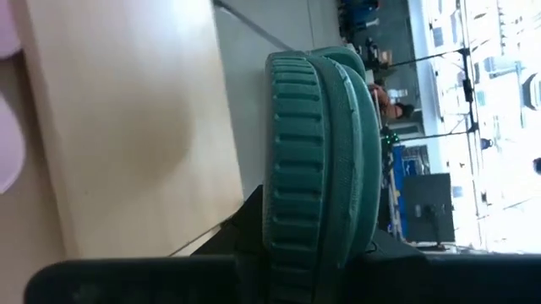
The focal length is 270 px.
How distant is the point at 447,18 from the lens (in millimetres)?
3875

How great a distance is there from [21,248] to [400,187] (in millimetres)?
2956

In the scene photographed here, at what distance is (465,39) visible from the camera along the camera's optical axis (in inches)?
144.80

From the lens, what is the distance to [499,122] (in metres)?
3.496

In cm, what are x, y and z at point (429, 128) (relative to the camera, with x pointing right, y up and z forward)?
(227.2, 30.7, 386.1)

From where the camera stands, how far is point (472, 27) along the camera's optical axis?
3.645 metres

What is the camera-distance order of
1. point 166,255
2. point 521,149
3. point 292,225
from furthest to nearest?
1. point 521,149
2. point 166,255
3. point 292,225

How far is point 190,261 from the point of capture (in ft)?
0.116

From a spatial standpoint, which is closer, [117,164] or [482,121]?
[117,164]

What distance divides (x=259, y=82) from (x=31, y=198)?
2.507 m

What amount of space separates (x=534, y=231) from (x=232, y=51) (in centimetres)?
409.4

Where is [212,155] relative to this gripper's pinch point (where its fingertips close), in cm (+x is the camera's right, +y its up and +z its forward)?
(-7.1, 1.3, 18.8)

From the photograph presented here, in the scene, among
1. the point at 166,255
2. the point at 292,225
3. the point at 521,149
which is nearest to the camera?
the point at 292,225

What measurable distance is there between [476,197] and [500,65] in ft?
5.649

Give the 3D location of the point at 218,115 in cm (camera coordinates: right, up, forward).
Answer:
(-5.8, 4.0, 31.5)

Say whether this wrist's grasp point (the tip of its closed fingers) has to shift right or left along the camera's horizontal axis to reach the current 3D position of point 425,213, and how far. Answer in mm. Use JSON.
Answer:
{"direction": "right", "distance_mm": 1479}

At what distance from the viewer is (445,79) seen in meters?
3.712

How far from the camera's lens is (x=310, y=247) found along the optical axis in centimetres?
6.3

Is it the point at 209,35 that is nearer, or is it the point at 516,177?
the point at 209,35

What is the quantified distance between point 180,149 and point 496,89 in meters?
4.491

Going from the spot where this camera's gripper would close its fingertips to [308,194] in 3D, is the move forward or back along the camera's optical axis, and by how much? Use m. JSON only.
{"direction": "back", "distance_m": 0.045}

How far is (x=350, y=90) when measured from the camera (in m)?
0.070

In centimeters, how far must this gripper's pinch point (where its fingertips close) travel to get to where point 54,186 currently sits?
14.7

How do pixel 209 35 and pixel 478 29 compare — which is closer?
pixel 209 35

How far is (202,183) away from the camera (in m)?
0.276

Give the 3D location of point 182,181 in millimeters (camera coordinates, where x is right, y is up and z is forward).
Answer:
(-79, -29, 250)

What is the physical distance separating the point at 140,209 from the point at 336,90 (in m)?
0.186
